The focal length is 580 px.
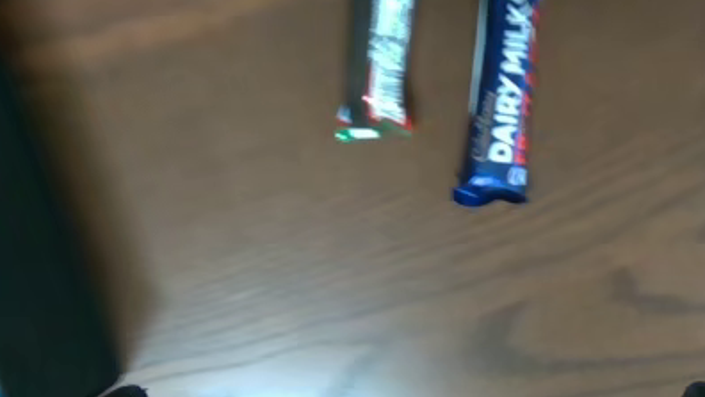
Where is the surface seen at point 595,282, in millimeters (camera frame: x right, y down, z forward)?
(127, 44, 289)

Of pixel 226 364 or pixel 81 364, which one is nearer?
pixel 81 364

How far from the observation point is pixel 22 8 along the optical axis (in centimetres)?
31.2

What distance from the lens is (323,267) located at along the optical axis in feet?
0.991

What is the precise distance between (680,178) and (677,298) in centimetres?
6.2

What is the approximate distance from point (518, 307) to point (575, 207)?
59 millimetres

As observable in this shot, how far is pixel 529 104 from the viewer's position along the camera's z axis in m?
0.271

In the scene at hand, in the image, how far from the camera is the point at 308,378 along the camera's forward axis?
0.999 ft

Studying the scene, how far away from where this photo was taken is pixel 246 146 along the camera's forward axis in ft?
0.997

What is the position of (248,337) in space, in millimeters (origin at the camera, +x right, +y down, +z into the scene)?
(-54, 73, 307)

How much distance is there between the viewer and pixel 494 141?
27.1 cm

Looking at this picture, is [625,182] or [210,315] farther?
[210,315]

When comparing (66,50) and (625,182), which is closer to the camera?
(625,182)

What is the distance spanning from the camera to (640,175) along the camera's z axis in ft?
0.934

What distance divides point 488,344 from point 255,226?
0.136 metres

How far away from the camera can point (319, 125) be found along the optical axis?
11.80 inches

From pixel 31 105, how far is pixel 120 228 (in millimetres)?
77

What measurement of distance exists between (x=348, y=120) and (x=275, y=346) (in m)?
0.124

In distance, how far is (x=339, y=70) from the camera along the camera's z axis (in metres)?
0.298

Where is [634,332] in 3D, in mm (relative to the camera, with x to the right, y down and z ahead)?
(148, 70, 287)

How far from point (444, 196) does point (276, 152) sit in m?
0.089
